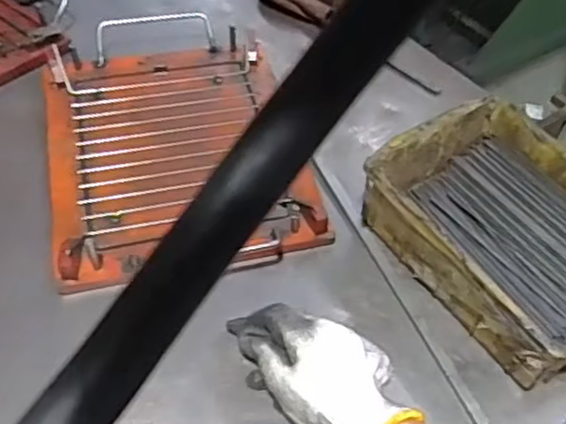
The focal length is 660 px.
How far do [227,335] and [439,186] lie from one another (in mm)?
264

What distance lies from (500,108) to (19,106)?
1.610 ft

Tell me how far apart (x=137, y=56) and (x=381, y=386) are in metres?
0.47

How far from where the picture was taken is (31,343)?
0.55m

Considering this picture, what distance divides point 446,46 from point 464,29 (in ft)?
0.26

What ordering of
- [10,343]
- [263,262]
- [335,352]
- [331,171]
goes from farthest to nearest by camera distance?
[331,171] > [263,262] > [10,343] > [335,352]

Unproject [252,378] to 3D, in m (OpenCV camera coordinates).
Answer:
(-0.023, 0.131, 0.515)

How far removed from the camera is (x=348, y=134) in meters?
0.71

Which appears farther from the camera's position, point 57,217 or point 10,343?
point 57,217

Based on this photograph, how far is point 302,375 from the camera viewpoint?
1.547 feet

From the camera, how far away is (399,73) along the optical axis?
783 mm

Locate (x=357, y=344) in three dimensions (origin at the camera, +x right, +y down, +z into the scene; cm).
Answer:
(5.6, 10.0, 48.6)

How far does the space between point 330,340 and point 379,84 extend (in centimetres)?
37.2

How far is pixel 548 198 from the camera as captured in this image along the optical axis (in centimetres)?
60.6

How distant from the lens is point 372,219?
617 mm

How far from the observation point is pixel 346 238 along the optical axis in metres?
0.62

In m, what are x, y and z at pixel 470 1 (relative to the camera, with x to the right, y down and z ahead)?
(0.582, -0.649, 2.023)

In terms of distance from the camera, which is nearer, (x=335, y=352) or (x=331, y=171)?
(x=335, y=352)

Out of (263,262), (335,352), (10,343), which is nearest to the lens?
(335,352)

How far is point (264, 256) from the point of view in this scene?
599 millimetres

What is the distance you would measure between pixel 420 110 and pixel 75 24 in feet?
1.40

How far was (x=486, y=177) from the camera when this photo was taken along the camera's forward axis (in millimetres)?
637

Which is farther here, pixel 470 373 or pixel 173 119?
pixel 173 119
